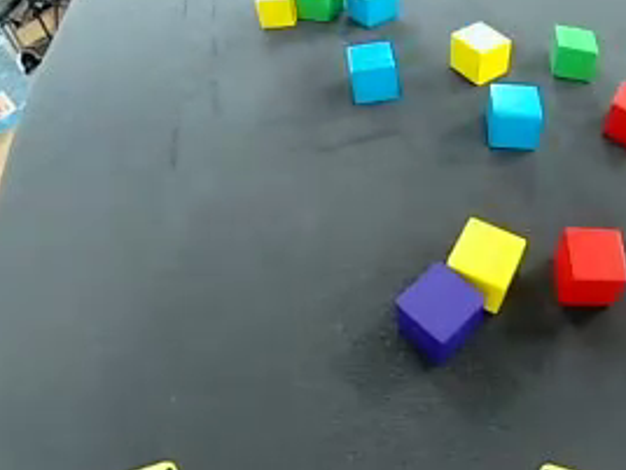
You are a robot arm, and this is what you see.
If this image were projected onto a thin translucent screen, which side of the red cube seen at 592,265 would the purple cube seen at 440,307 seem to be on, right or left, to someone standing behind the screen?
right
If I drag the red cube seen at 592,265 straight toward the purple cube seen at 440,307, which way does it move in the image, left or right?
left
